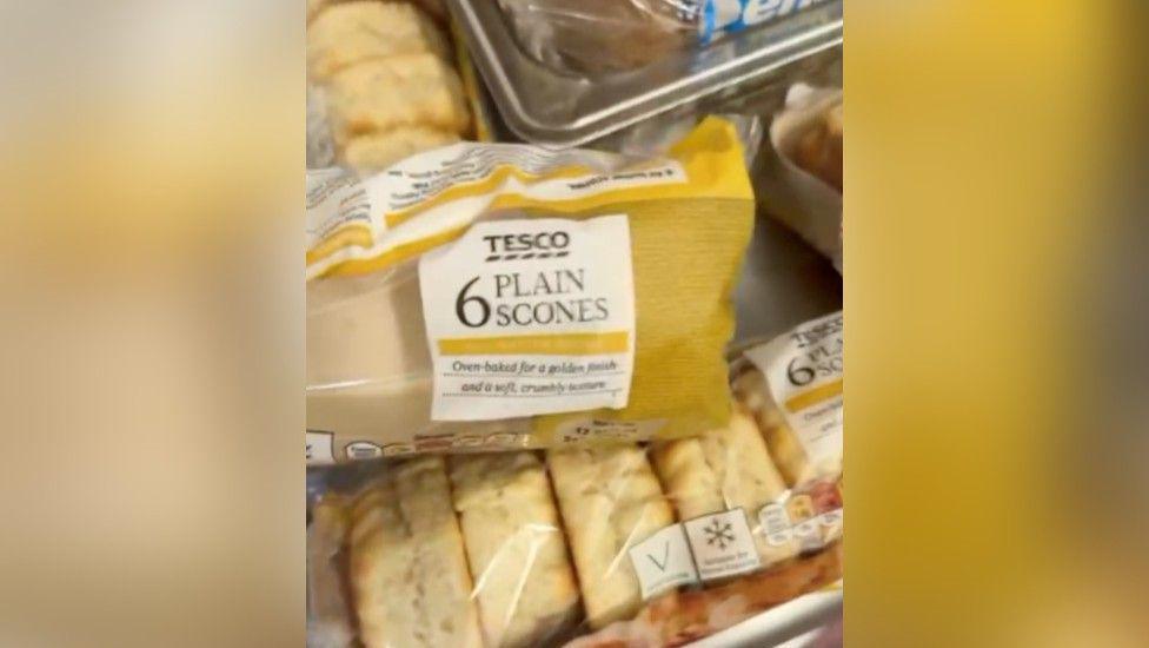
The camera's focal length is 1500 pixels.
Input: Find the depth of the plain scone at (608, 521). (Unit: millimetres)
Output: 552 mm
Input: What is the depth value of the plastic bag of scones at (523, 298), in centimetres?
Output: 51.5 cm
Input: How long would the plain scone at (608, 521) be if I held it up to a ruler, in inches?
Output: 2.5 in
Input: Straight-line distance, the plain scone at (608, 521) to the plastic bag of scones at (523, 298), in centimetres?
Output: 9.4 cm
